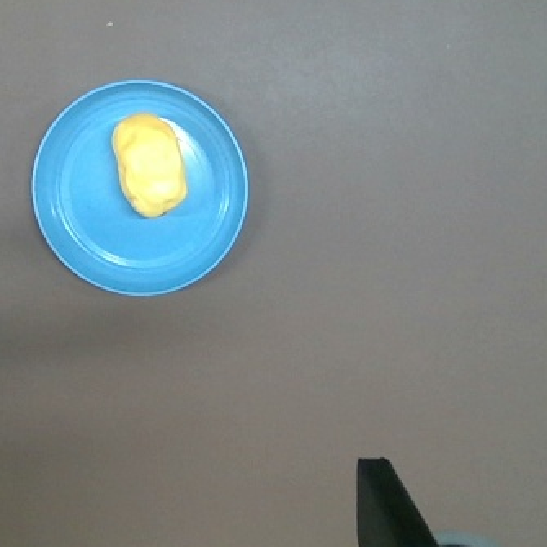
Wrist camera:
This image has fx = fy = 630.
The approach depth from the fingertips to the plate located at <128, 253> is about 44.3 centimeters.
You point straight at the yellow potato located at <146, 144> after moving 4.4 centimeters to the left and 9.8 centimeters up.
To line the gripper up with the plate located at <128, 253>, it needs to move 6.6 centimeters to the left.
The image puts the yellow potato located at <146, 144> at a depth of 55.0 centimeters.
